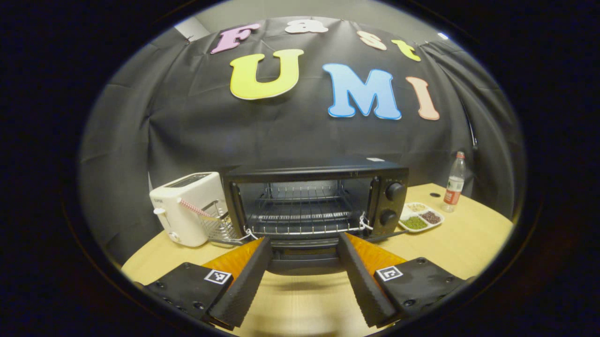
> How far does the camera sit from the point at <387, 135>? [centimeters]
54.9
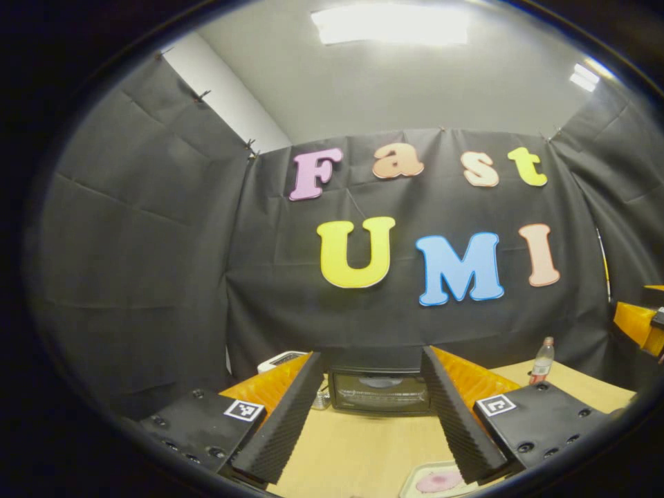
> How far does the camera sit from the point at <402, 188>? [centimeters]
96.3
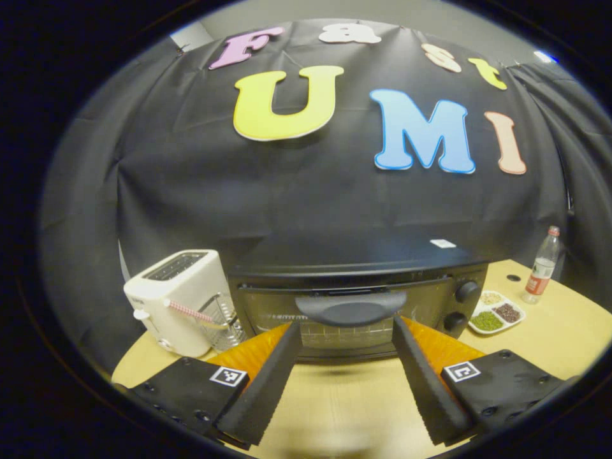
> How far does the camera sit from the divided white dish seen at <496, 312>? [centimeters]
24.4
